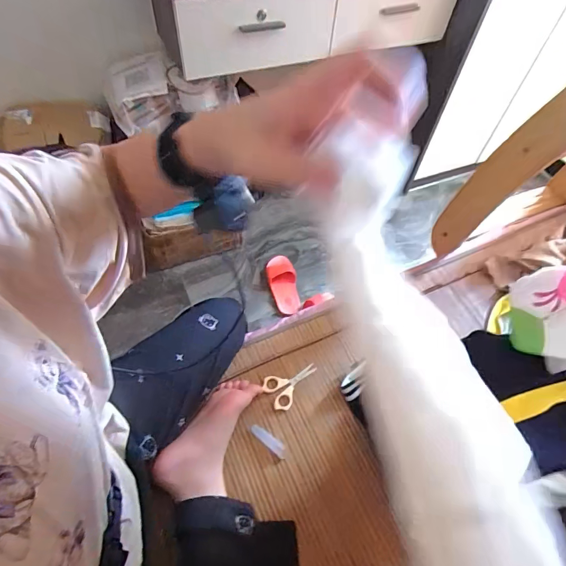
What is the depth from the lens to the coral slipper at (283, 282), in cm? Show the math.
Edge pixels: (276, 255), (289, 316)
True span across the view ≈ 21.1 cm
Apparent span = √((289 - 276)² + (316 - 255)²) = 62 px
Focal length ≈ 370 px
Depth = focal length · true span / apparent span = 370 · 21.1 / 62 = 125.9 cm
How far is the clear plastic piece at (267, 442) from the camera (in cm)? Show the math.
Edge pixels: (251, 426), (284, 458)
True span across the view ≈ 8.1 cm
Apparent span = √((284 - 251)² + (458 - 426)²) = 46 px
Depth = focal length · true span / apparent span = 370 · 8.1 / 46 = 65.2 cm
